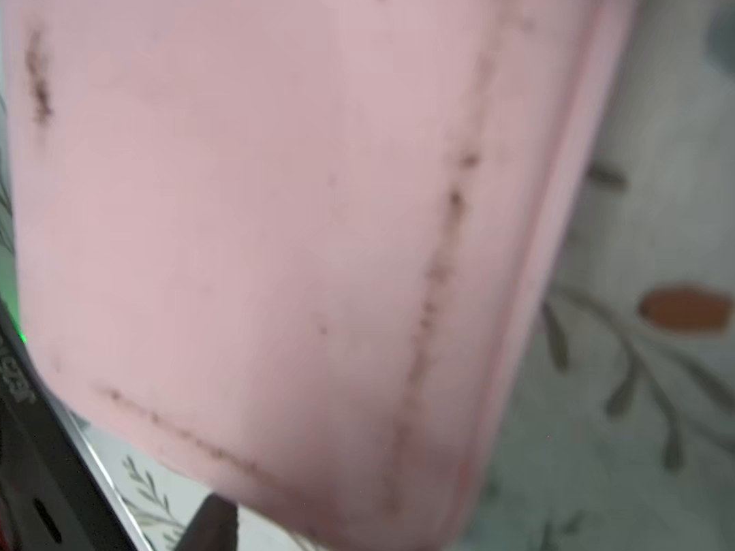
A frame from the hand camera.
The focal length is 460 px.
(1) Give me the depth of the pink case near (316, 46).
Solution: About 54mm.
(2) Aligning with the pink case. Lateral correction? Vertical correction?
Solution: Right: 0mm, then up: 84mm.
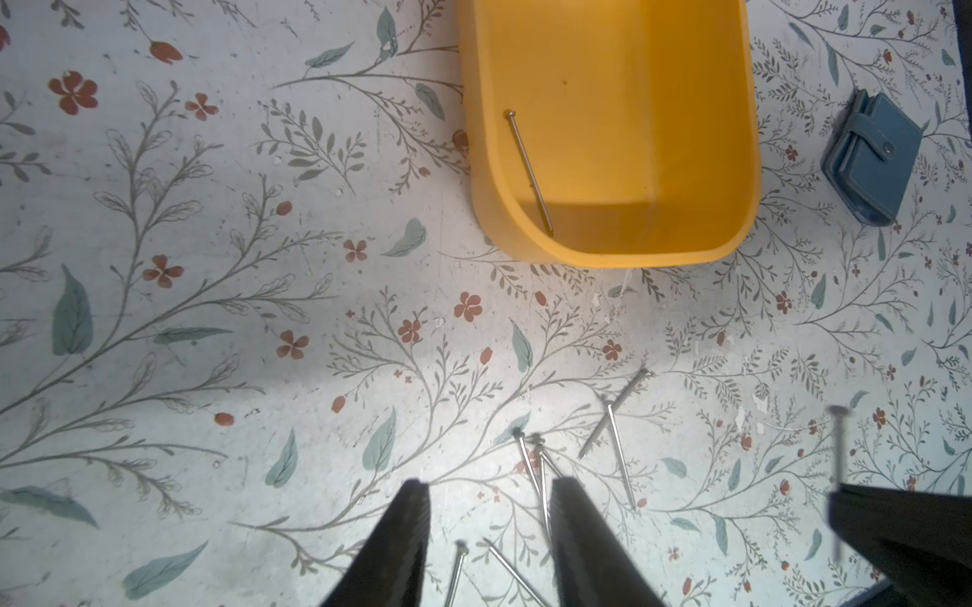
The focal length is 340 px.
(3) Give me the depth of the nail near (511, 115).
Solution: About 208mm.
(4) Aligning with the nail near (511, 115). Lateral correction? Vertical correction?
Solution: Right: 16mm, then up: 90mm.
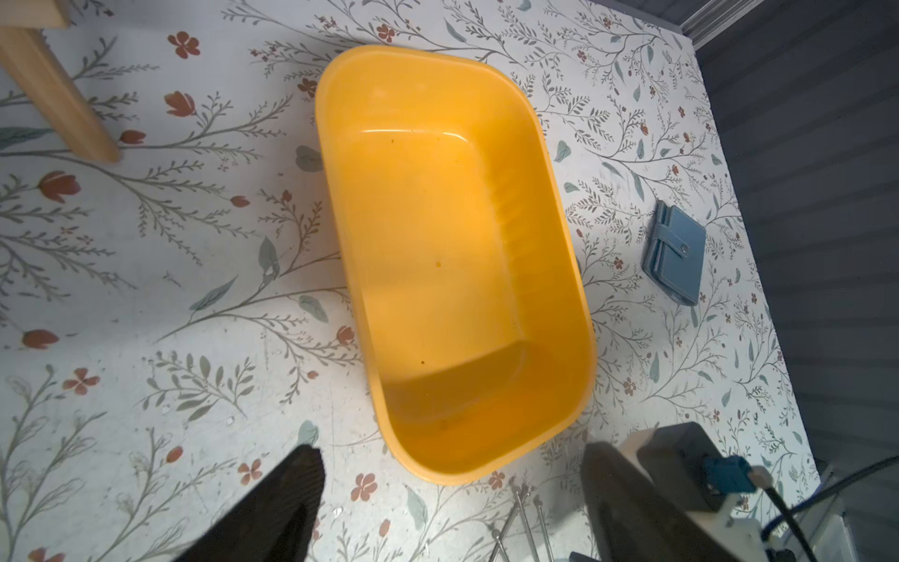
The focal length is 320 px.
(5) Give me the depth of the blue wallet.
Solution: About 379mm.
